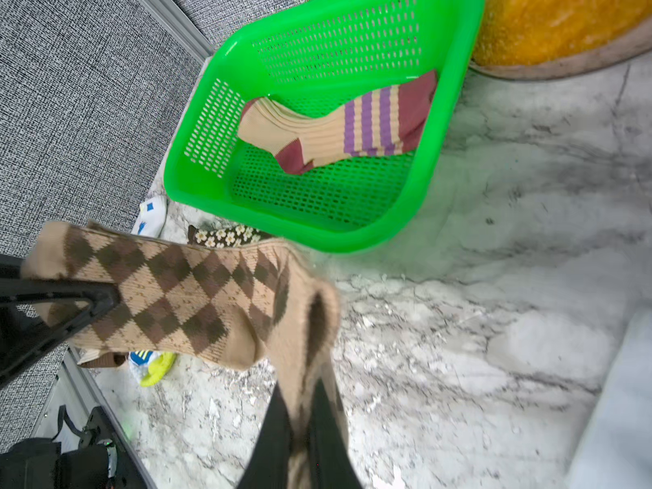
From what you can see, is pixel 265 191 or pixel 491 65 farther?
pixel 265 191

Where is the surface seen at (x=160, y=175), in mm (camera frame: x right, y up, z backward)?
(-382, 150, -592)

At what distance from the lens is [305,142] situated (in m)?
0.369

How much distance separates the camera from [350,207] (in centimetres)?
33.6

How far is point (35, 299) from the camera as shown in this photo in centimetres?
14.8

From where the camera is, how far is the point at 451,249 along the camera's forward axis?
0.910ft

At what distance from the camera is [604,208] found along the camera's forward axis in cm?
23.7

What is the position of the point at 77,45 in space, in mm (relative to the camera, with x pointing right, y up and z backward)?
(-497, 371, -488)

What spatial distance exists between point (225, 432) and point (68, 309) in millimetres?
253

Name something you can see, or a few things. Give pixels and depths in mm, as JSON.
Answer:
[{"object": "sock", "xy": [180, 292], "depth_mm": 175}]

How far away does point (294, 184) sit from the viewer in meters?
0.386

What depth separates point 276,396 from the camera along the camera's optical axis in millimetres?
83

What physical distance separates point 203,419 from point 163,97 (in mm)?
673

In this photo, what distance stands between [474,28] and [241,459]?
1.488ft

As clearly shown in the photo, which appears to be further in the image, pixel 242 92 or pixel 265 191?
pixel 242 92

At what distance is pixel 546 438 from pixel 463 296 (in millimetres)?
103

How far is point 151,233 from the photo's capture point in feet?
1.759

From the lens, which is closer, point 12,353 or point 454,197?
point 12,353
